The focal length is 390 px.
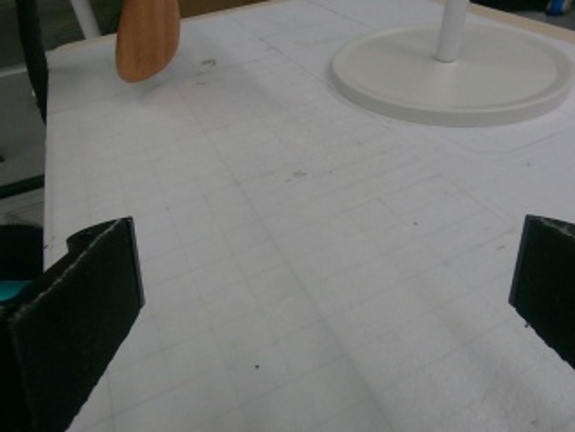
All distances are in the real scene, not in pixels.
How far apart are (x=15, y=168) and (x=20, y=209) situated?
31.2 cm

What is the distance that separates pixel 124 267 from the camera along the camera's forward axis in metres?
0.089

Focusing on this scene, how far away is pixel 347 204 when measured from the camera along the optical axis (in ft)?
0.772

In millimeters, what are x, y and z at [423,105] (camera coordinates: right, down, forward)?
(103, -84, 297)

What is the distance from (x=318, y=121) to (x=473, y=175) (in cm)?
12.3

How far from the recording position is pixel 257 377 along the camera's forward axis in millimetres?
159

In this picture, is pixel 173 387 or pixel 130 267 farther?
pixel 173 387

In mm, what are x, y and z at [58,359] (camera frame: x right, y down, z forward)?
(-37, 23, 62)

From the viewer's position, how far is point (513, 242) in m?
0.203

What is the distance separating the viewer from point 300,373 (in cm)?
15.9

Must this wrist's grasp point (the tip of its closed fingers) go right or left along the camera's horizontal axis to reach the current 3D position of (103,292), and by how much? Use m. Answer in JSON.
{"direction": "left", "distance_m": 0.045}

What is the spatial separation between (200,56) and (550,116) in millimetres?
351

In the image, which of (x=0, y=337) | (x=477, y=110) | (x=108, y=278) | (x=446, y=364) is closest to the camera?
(x=0, y=337)

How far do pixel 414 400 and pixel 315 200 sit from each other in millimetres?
125

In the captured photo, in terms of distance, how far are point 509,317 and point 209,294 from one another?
0.137m

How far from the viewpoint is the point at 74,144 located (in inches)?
12.36

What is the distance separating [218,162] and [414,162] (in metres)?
0.135

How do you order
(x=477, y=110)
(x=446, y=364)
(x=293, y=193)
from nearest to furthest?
1. (x=446, y=364)
2. (x=293, y=193)
3. (x=477, y=110)

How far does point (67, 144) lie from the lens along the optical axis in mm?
315

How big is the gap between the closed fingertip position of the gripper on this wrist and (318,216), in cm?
11.7

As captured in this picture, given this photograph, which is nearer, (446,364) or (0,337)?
(0,337)

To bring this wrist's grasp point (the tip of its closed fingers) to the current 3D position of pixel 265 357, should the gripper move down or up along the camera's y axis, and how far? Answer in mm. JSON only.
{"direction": "down", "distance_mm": 53}

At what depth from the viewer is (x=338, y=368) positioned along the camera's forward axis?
6.27 inches

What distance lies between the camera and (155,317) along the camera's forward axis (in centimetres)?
18.4

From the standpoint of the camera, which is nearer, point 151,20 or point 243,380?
point 243,380

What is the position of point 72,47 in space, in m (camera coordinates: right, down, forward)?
(-0.284, -0.223, 0.510)

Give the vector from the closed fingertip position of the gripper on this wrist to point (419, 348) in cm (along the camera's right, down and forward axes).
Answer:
(4.7, 4.9, 5.1)
